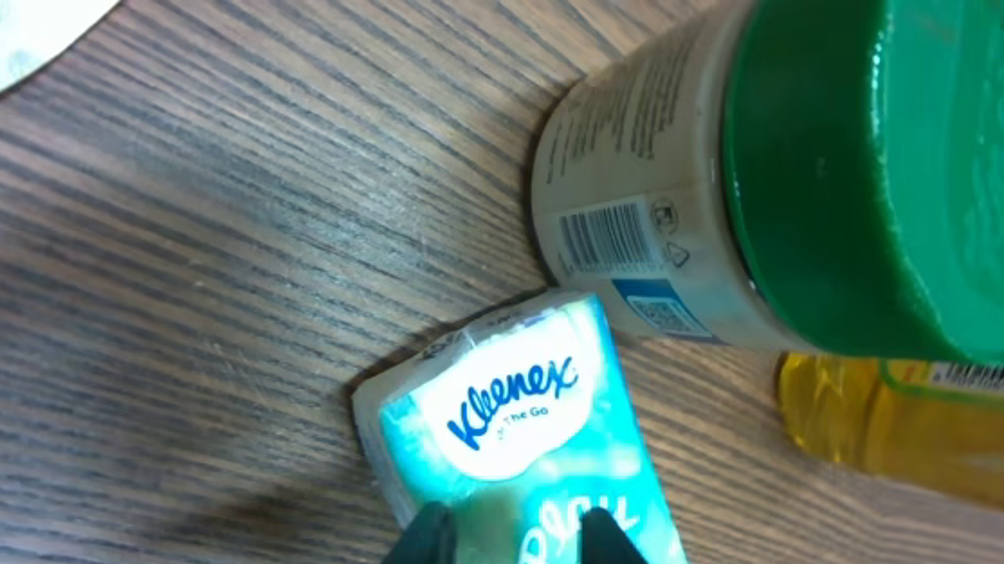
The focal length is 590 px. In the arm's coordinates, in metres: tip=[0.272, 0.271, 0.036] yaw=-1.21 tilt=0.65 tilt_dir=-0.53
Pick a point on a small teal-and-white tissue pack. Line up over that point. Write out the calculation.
Small teal-and-white tissue pack: at (500, 438)
Where the gripper would land: (504, 516)
Error right in the image ≈ 0.001 m
Error up in the image ≈ 0.014 m
Image right, in the arm's axes = (cos(yaw), sin(yaw)) = (cos(-1.21), sin(-1.21)) = (0.353, -0.936)
Image up, in the arm's axes = (-sin(yaw), cos(yaw)) = (0.936, 0.353)
Move = error right × image right + error up × image up = 0.001 × (0.353, -0.936) + 0.014 × (0.936, 0.353) = (0.013, 0.004) m
Target = tip + move = (0.272, 0.271) + (0.013, 0.004) = (0.285, 0.275) m
Length of the move = √(0.013² + 0.004²) = 0.014 m
Lined up already (within 0.02 m)? 0.014 < 0.02, so yes
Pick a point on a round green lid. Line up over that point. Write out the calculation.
Round green lid: at (918, 109)
Where the gripper would land: (504, 516)
Error right in the image ≈ 0.029 m
Error up in the image ≈ 0.062 m
Image right, in the arm's axes = (cos(yaw), sin(yaw)) = (cos(-1.21), sin(-1.21)) = (0.353, -0.936)
Image up, in the arm's axes = (-sin(yaw), cos(yaw)) = (0.936, 0.353)
Move = error right × image right + error up × image up = 0.029 × (0.353, -0.936) + 0.062 × (0.936, 0.353) = (0.068, -0.005) m
Target = tip + move = (0.272, 0.271) + (0.068, -0.005) = (0.340, 0.266) m
Length of the move = √(0.068² + (-0.005)²) = 0.068 m
Lined up already (within 0.02 m)? 0.068 ≥ 0.02, so no
